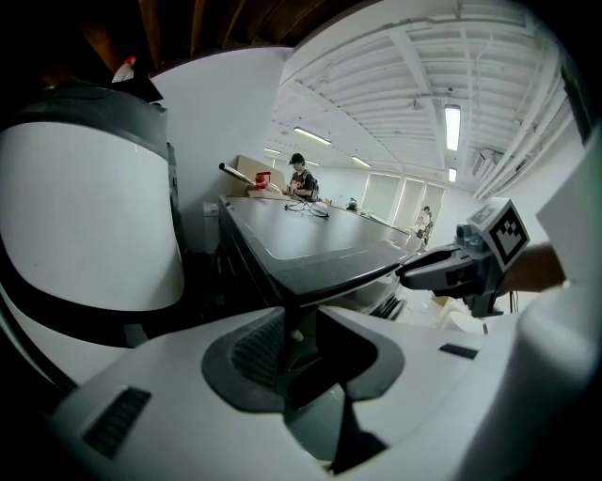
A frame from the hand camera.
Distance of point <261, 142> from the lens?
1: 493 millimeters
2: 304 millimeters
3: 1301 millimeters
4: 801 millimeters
3: 1301 millimeters
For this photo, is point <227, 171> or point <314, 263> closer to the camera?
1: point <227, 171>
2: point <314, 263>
2: point <314, 263>
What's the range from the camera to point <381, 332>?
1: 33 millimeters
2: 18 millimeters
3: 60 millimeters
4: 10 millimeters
3: 60 millimeters
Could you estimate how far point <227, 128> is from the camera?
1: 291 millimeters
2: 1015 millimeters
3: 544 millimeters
2: 1015 millimeters
